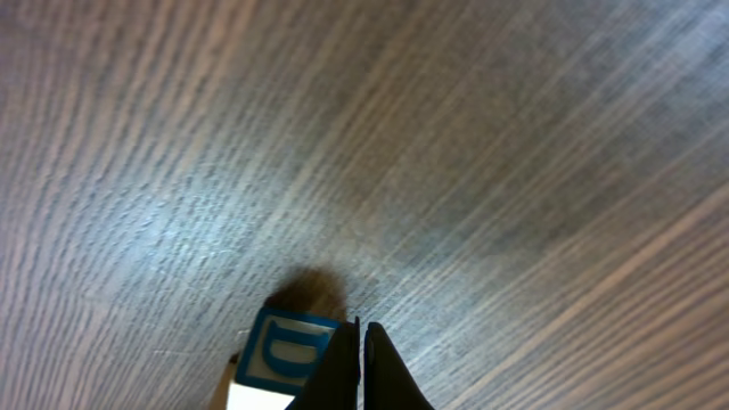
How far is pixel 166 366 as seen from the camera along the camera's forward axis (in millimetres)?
139

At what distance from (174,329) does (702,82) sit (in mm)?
167

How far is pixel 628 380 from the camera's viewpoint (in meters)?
0.130

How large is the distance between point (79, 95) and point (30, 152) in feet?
0.081

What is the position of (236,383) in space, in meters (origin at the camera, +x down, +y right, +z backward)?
(0.049, -0.034, -0.101)

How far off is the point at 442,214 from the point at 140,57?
86 millimetres

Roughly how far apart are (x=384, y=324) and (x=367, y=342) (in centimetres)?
4.0

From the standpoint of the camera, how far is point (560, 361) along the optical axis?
0.127 m

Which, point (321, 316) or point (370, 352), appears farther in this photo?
point (321, 316)

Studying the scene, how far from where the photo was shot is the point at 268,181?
0.332 feet

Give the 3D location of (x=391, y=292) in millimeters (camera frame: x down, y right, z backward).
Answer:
(28, 10, -117)

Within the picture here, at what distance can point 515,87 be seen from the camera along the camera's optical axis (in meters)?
0.086

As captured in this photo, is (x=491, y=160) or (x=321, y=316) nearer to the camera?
(x=491, y=160)

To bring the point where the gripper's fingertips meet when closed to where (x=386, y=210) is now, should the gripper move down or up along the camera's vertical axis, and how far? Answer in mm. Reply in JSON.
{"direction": "up", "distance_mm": 33}

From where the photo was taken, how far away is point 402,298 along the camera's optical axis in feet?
0.386

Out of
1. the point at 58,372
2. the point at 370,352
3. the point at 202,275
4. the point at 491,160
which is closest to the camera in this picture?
the point at 370,352

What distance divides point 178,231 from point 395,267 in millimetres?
66

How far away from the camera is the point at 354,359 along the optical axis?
0.073 meters

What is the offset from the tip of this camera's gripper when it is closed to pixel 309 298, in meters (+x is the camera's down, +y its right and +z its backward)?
(-0.004, -0.016, -0.025)

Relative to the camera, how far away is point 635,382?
13.0cm

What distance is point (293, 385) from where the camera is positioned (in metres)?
0.103

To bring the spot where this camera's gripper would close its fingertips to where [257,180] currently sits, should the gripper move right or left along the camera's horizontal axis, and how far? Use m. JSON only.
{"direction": "left", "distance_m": 0.028}

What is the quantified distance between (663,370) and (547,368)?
0.129 ft

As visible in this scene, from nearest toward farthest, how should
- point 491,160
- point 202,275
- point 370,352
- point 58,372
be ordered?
point 370,352, point 491,160, point 202,275, point 58,372

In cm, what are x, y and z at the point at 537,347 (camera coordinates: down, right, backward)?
(4.9, 6.0, -12.5)

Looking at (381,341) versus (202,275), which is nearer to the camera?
(381,341)

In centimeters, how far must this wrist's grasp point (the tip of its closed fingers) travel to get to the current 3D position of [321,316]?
3.1
